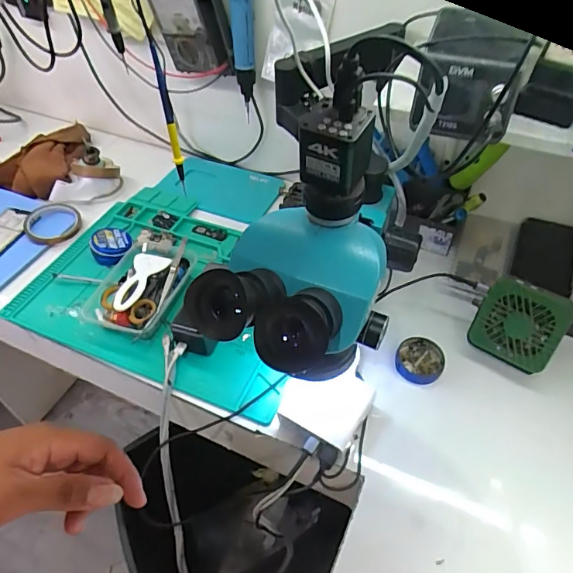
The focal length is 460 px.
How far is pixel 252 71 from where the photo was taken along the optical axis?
2.420ft

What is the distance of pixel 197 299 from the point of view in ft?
1.076

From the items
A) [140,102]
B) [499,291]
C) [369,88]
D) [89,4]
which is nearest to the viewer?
[369,88]

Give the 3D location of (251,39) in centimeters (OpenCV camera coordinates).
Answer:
(-5.7, -40.2, 74.8)

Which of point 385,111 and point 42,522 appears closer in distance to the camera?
point 385,111

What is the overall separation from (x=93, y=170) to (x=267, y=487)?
0.860 m

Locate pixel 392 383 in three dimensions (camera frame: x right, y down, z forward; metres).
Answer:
(0.137, 0.126, 0.594)

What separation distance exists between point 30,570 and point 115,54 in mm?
1230

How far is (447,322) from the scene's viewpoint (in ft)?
2.141

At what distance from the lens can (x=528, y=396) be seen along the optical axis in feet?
1.898

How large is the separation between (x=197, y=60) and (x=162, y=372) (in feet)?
1.643

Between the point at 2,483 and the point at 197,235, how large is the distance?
0.542m

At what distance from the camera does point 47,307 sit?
68.9 cm

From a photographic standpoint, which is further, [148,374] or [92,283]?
[92,283]

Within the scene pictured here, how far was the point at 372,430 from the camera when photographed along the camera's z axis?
0.551m

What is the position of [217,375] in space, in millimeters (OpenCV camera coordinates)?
(-92, 119, 609)

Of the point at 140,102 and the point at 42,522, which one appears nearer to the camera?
the point at 140,102

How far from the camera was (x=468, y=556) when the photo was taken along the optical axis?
46.4cm

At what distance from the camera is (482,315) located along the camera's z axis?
588 mm

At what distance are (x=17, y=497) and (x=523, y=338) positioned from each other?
1.779ft

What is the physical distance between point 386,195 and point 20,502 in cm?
43.3

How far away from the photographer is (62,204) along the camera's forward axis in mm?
828

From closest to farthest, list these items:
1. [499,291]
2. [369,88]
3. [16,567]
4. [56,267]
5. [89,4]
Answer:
[369,88] → [499,291] → [89,4] → [56,267] → [16,567]
